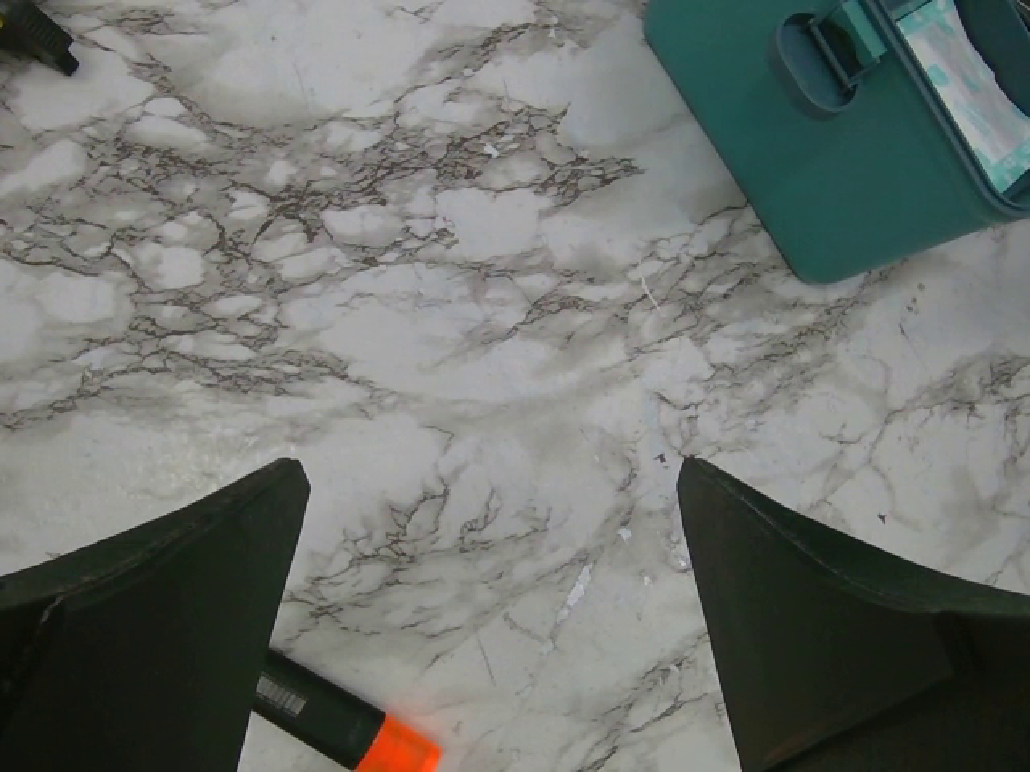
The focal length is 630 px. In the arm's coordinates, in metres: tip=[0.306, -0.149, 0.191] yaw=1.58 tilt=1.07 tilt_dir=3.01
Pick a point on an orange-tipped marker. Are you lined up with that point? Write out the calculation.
Orange-tipped marker: at (330, 719)
Going straight down, the gripper lands at: (417, 490)
Gap right in the image: about -0.037 m
Gap up in the image: about -0.103 m
Image right, in the arm's axes = (cos(yaw), sin(yaw)) = (cos(1.58), sin(1.58)) = (-0.009, 1.000)
Image up, in the arm's axes = (-sin(yaw), cos(yaw)) = (-1.000, -0.009)
Move = gap right * image right + gap up * image up = -0.037 * (-0.009, 1.000) + (-0.103) * (-1.000, -0.009) = (0.103, -0.036) m
Goal = tip + move = (0.306, -0.149) + (0.103, -0.036) = (0.409, -0.185) m
Distance to move = sqrt(0.103^2 + (-0.036)^2) = 0.109 m
Lined up (within 0.02 m)? 0.109 >= 0.02, so no
